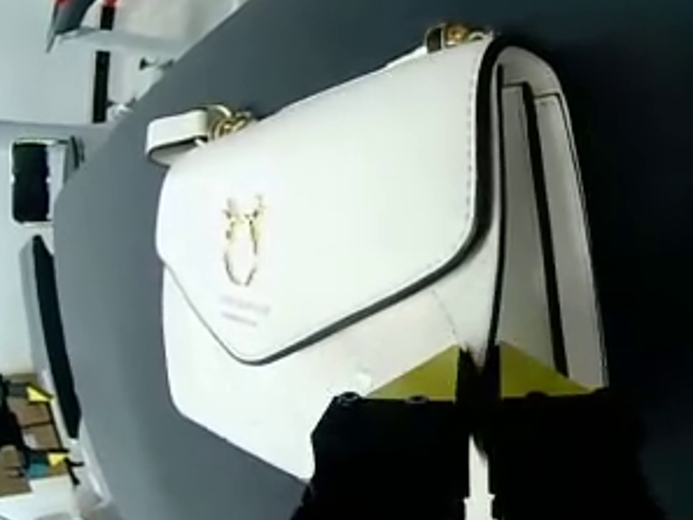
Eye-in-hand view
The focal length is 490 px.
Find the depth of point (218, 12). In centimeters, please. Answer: 179
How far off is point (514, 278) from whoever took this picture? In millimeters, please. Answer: 118
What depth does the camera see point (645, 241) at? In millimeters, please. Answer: 123
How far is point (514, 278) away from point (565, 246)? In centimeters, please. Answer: 2
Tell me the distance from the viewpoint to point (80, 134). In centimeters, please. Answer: 189
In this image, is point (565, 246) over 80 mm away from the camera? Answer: Yes.
